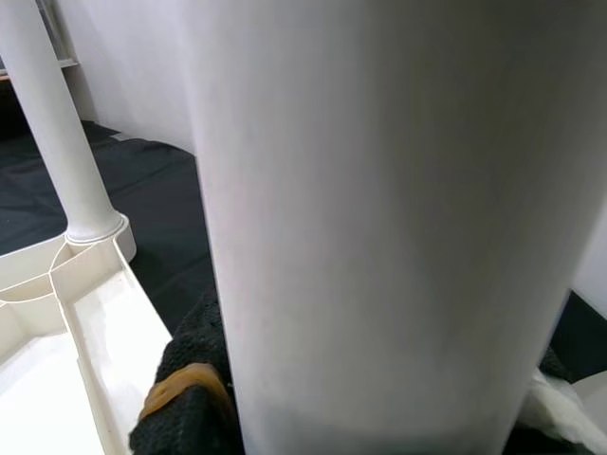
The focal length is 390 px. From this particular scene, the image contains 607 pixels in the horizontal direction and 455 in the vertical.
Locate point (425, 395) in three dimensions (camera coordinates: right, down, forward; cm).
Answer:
(1.7, 2.4, 5.4)

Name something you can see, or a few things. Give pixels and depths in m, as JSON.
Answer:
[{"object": "upright leg", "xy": [380, 190], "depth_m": 0.042}]

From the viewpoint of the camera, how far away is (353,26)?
0.04m

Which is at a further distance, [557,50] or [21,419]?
[21,419]

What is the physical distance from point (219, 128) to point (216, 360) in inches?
1.55

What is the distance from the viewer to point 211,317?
0.07m

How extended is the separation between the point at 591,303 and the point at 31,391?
44.0 cm

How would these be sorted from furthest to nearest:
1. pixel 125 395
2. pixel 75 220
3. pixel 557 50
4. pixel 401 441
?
pixel 75 220 → pixel 125 395 → pixel 401 441 → pixel 557 50

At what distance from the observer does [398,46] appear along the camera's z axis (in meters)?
0.04

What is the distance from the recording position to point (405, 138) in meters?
0.04

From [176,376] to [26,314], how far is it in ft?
0.91

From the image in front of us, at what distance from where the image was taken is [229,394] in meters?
0.07

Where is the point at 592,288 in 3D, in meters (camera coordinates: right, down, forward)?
(0.254, 0.056, 0.336)

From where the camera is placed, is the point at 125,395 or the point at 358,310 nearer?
the point at 358,310

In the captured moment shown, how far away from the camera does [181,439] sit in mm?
58

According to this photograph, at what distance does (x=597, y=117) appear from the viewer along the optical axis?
41 mm

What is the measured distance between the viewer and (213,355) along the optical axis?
0.07m

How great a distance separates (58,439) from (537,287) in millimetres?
257
